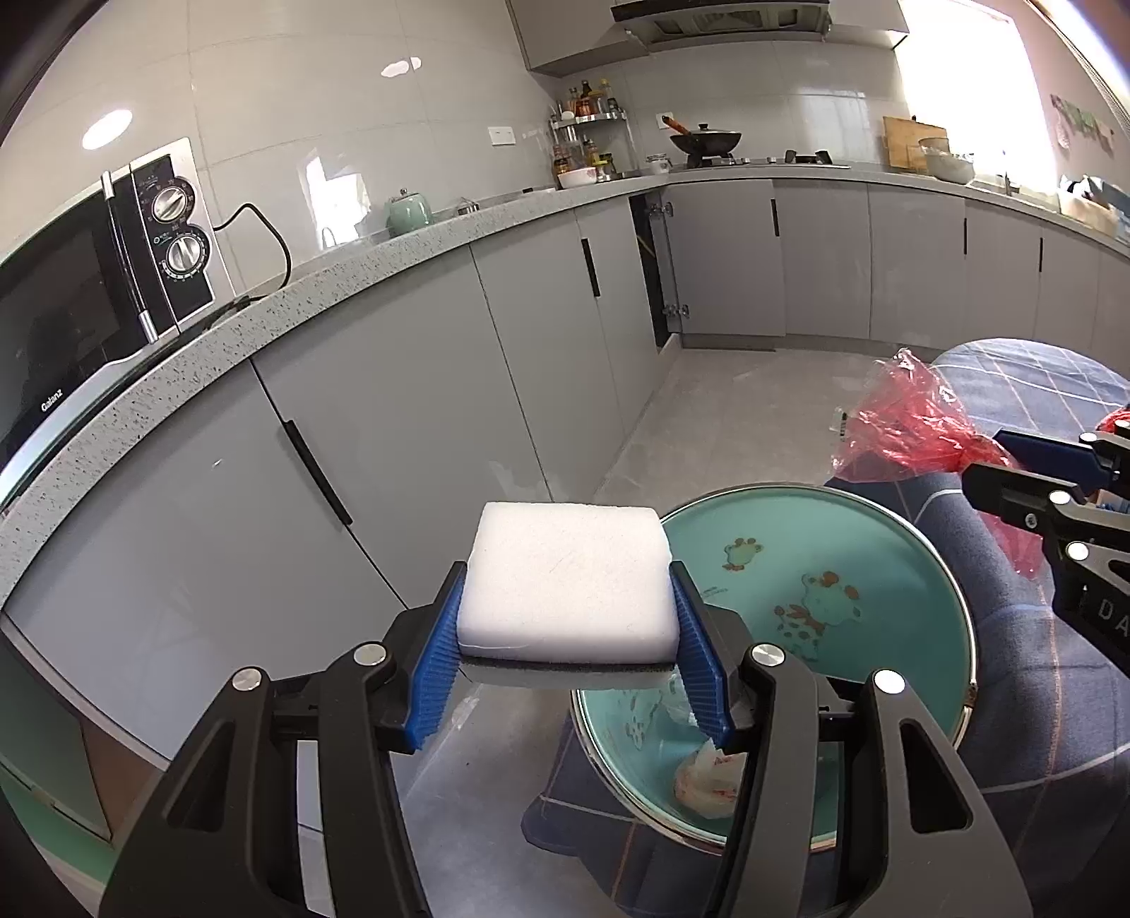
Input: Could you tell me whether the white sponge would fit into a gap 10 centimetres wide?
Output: yes
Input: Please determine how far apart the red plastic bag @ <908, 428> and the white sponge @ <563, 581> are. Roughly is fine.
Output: 15 centimetres
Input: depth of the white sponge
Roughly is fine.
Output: 11 centimetres
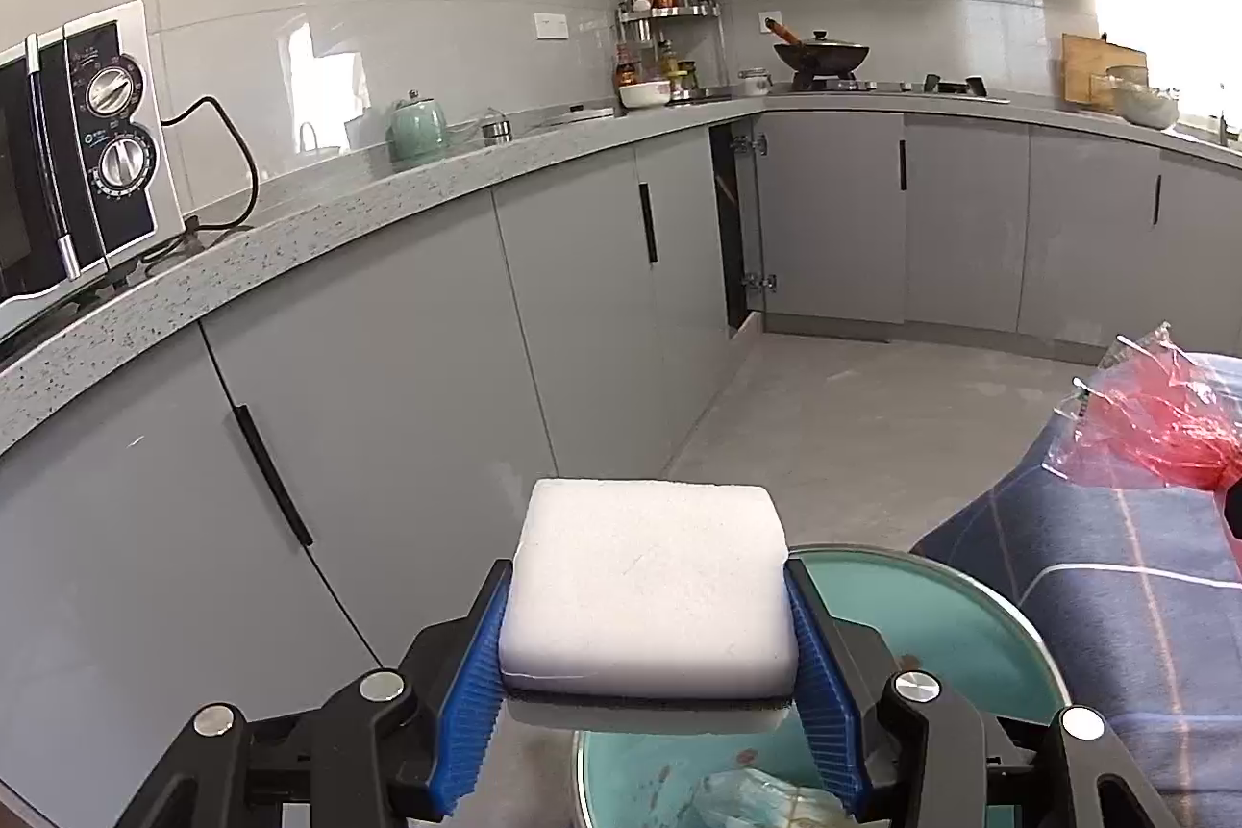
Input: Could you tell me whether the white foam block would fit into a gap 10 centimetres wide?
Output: yes
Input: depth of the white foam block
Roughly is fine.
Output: 11 centimetres
